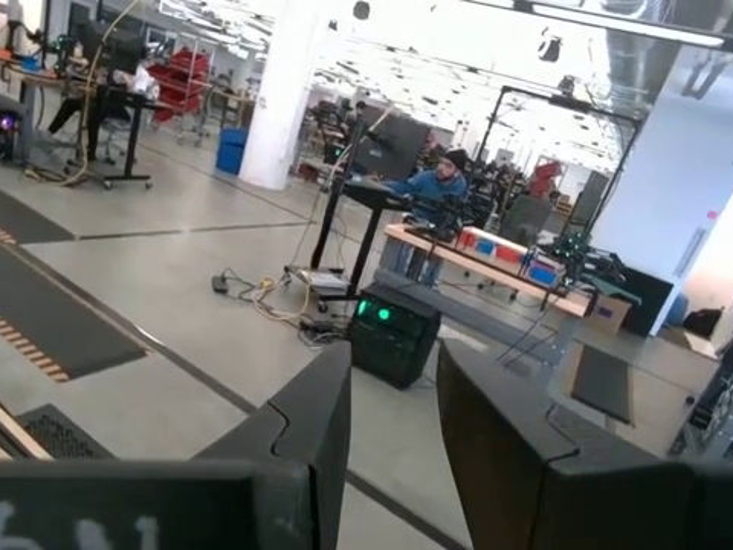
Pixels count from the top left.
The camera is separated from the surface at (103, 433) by 1.95 m.
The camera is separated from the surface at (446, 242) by 3.01 m.
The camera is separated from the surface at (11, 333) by 2.37 m.
